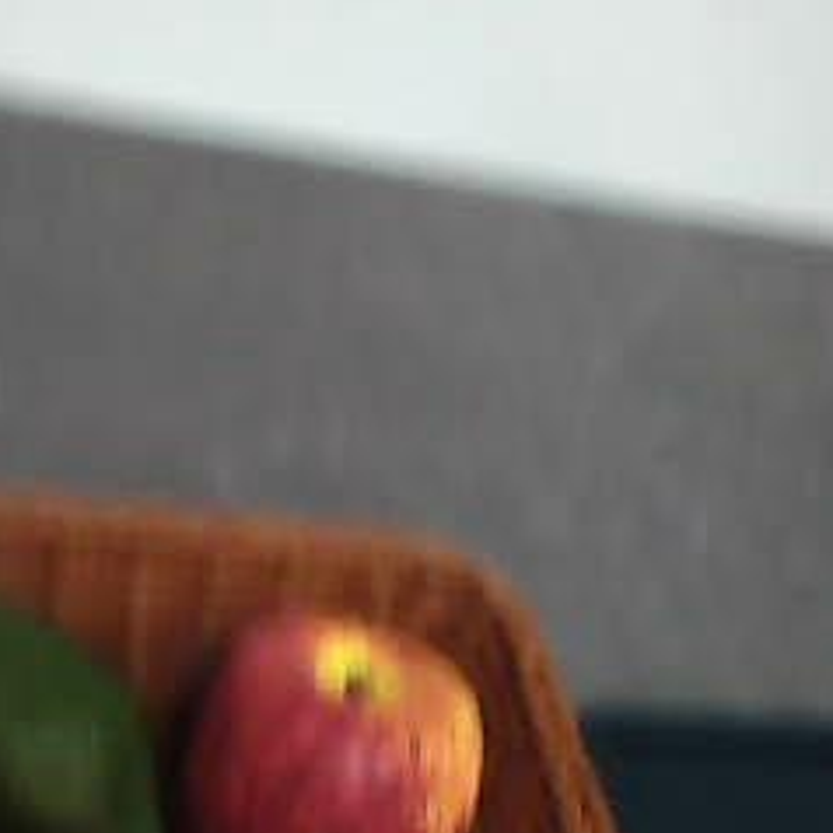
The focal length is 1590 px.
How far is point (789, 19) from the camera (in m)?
0.712
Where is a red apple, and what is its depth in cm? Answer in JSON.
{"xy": [334, 743], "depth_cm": 35.0}
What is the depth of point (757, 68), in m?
0.725
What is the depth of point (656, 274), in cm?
71.7
